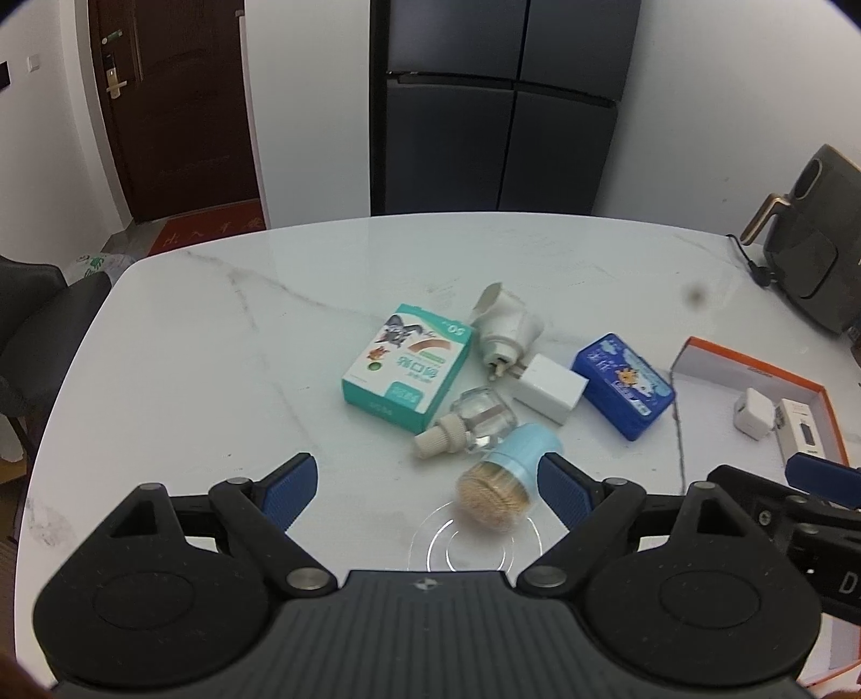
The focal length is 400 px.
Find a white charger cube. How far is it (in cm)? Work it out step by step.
Position in the image: (548, 389)
Edges: (522, 372), (577, 404)
Size in the image = √((577 - 522)² + (404 - 372)²) = 64 px
Physical size ≈ 5.1 cm
Distance from the camera = focal length · physical size / size in the image = 400 · 5.1 / 64 = 31.9 cm
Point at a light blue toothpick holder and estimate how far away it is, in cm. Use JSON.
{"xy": [508, 473], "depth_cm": 23.9}
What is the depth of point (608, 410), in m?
0.317
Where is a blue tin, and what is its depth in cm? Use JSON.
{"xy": [623, 385], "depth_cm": 30.8}
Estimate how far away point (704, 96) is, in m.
0.762
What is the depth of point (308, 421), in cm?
30.7
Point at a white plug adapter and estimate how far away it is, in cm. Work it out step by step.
Position in the image: (502, 331)
Edges: (480, 354), (525, 305)
Size in the image = √((525 - 480)² + (354 - 305)²) = 67 px
Physical size ≈ 5.7 cm
Distance from the camera = focal length · physical size / size in the image = 400 · 5.7 / 67 = 34.0 cm
